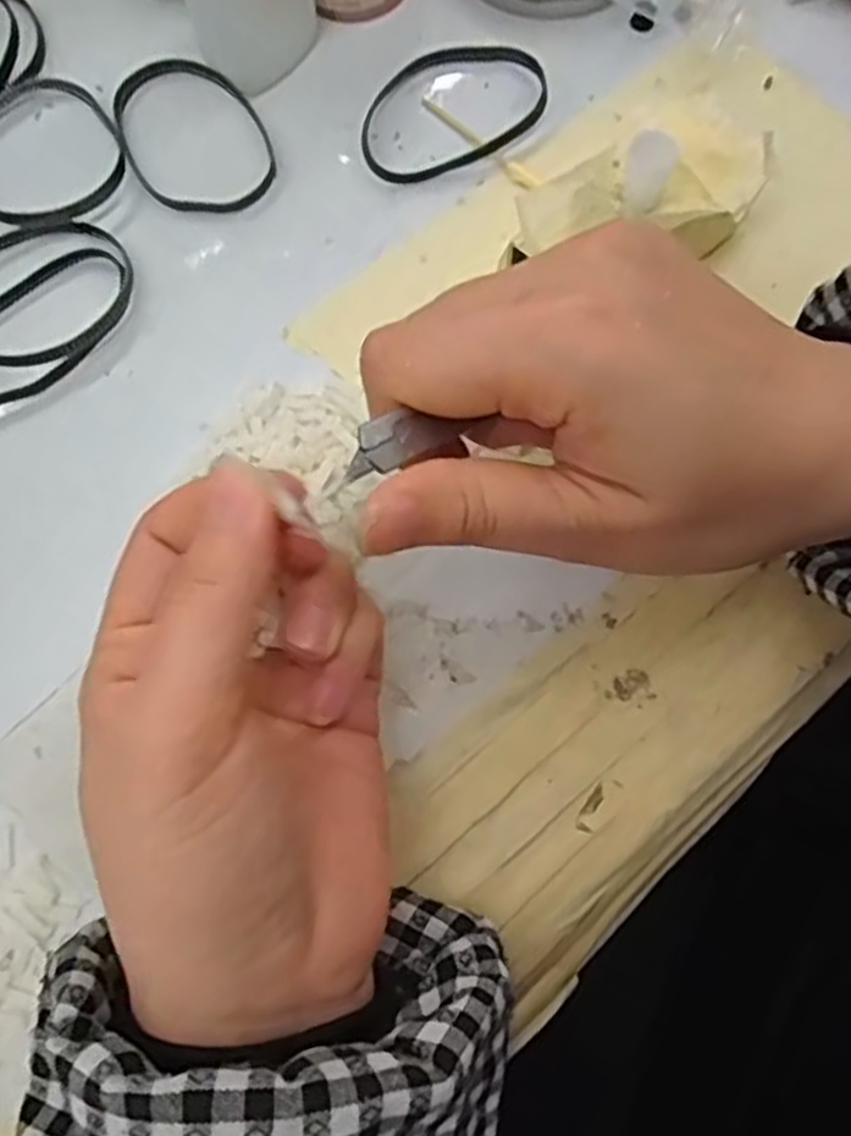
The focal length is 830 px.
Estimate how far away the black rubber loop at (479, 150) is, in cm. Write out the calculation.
Edge pixels: (360, 146), (544, 68)
True size ~ 7.1 cm
Size in the image = sqrt((544 - 360)**2 + (146 - 68)**2) = 200 px
Distance from the camera = focal length * true size / size in the image = 830 * 7.1 / 200 = 29.5 cm
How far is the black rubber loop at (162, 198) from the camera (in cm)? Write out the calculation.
Edge pixels: (118, 136), (270, 136)
True size ~ 5.3 cm
Size in the image = 270 - 118 = 152 px
Distance from the camera = focal length * true size / size in the image = 830 * 5.3 / 152 = 28.9 cm
